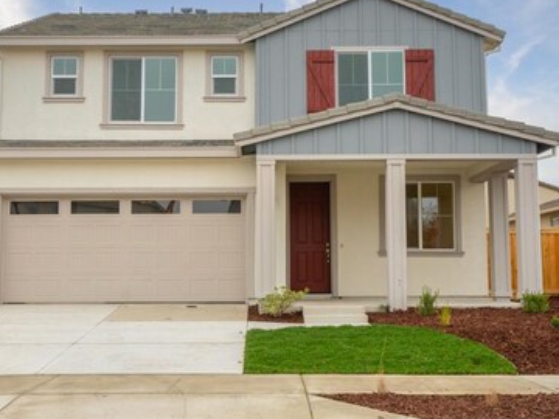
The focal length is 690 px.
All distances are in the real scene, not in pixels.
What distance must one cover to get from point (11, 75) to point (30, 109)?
2.98ft

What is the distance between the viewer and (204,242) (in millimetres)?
14278

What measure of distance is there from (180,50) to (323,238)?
17.3ft

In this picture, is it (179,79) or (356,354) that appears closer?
(356,354)

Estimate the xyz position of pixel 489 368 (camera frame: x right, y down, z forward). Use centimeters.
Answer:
(259, 196, 872)

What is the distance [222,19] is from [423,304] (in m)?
8.96

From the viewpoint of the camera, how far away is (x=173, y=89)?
50.7 feet

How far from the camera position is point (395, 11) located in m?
15.4

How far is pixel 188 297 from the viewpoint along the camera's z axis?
1422 centimetres

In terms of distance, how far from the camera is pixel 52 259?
14199 mm

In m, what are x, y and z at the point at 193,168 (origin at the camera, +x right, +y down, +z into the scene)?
(-1.80, -0.86, 14.33)

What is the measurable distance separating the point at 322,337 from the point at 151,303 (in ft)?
16.8

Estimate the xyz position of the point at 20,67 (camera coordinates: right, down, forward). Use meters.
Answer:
(-5.81, -3.19, 15.24)

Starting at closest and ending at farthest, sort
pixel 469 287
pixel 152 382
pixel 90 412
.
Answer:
1. pixel 90 412
2. pixel 152 382
3. pixel 469 287

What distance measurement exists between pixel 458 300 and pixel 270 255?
12.9ft

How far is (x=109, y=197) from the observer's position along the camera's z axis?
1432cm

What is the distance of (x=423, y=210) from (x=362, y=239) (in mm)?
1493

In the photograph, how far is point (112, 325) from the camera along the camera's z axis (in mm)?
11761

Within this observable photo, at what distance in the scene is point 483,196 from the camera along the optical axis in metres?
15.1

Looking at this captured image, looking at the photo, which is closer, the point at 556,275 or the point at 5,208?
the point at 5,208

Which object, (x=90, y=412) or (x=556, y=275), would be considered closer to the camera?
(x=90, y=412)

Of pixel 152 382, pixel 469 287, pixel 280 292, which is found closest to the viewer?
pixel 152 382

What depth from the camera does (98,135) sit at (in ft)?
49.7
